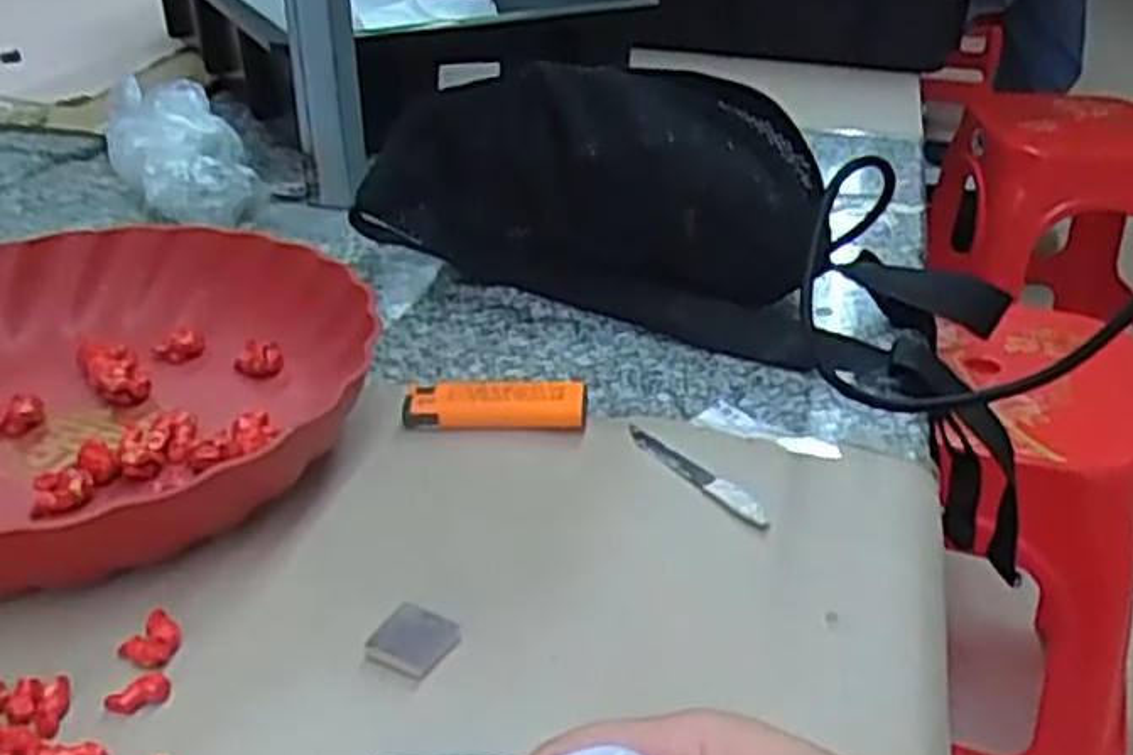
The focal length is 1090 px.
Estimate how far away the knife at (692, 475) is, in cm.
44.4
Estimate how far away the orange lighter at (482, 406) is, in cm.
47.8
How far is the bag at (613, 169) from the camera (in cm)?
57.9
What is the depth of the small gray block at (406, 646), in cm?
36.7
